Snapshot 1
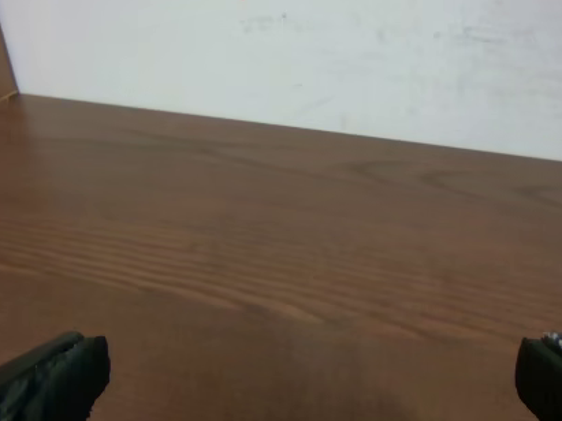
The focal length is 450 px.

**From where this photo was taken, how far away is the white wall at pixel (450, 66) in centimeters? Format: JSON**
{"result_cm": 53.5}

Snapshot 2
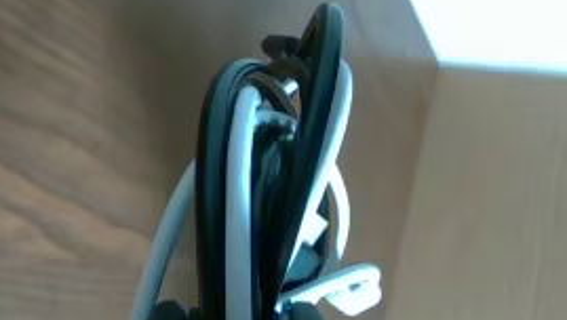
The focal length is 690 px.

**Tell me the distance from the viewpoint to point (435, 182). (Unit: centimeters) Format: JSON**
{"result_cm": 92.9}

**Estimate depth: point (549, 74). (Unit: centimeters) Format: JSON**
{"result_cm": 90.4}

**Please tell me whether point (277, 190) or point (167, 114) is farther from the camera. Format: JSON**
{"result": "point (167, 114)"}

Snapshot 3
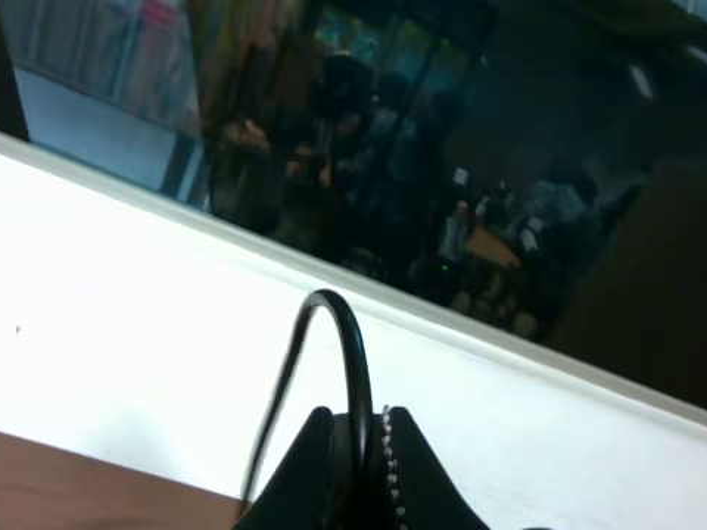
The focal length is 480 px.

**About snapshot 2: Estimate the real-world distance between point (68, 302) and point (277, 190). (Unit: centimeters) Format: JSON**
{"result_cm": 26.1}

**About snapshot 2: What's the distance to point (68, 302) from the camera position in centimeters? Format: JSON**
{"result_cm": 33.2}

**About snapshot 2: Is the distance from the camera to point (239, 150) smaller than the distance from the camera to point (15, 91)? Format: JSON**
{"result": true}

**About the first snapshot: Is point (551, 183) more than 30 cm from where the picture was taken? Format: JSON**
{"result": true}

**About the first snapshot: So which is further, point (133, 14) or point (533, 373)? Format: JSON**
{"result": "point (133, 14)"}

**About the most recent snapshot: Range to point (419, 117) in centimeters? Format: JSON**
{"result_cm": 60.7}

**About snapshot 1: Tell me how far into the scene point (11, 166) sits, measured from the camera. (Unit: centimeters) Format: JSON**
{"result_cm": 50.4}

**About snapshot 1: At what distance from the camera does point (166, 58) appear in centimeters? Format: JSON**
{"result_cm": 61.4}

